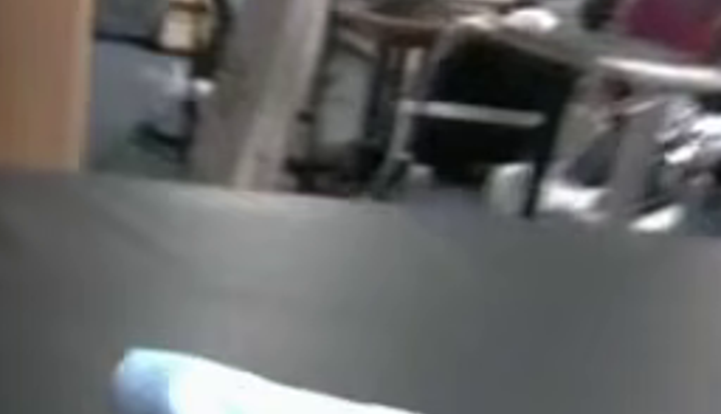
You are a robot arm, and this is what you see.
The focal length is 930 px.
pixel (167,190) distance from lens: 0.578 metres
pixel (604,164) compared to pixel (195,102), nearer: pixel (604,164)
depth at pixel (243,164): 2.603 metres
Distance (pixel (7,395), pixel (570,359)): 0.266 metres
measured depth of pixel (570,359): 0.463 metres
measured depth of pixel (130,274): 0.452 metres
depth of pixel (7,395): 0.325 metres
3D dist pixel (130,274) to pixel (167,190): 0.134 metres
